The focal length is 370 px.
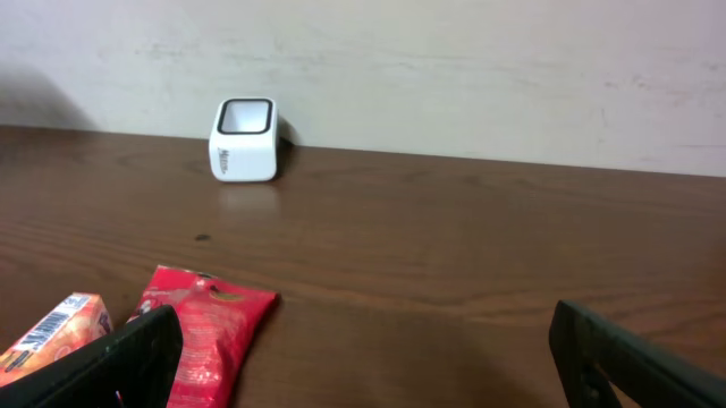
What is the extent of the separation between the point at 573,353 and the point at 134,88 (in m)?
0.714

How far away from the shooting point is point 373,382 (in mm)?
257

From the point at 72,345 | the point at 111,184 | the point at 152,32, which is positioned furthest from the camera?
the point at 152,32

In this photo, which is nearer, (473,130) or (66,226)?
(66,226)

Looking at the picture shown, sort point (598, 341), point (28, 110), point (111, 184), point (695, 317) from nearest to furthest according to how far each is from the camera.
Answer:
point (598, 341) < point (695, 317) < point (111, 184) < point (28, 110)

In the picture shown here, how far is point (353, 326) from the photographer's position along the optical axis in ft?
0.980

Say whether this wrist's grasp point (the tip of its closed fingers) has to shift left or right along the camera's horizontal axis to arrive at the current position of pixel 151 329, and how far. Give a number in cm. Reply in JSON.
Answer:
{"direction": "left", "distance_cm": 4.6}

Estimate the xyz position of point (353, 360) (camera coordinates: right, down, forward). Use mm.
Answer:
(-5, 117, 272)

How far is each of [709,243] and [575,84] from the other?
0.257 meters

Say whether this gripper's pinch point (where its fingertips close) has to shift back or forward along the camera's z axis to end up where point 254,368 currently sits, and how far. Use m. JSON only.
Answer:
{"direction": "forward", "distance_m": 0.170}

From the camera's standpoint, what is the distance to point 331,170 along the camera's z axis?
1.787 feet

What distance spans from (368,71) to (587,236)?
14.34 inches

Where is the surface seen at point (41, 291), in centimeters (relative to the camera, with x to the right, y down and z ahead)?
(-28.5, 8.0, 32.6)

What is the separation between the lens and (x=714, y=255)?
0.388 metres

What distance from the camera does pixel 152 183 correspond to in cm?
50.0

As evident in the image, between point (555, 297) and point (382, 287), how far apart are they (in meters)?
0.156

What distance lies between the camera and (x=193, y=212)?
1.446 feet

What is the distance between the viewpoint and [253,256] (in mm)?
372

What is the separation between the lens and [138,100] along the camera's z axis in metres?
0.621

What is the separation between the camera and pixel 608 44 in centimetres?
49.4

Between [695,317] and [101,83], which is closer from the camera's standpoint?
[695,317]

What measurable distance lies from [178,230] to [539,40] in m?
0.523

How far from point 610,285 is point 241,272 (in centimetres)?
35.2

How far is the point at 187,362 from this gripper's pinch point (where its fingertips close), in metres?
0.191

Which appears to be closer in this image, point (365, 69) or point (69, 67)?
point (365, 69)

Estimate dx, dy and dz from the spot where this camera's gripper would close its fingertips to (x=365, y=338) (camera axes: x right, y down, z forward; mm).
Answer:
(5, 72, 194)

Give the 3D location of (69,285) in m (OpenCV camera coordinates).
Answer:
(-0.265, 0.076, 0.333)
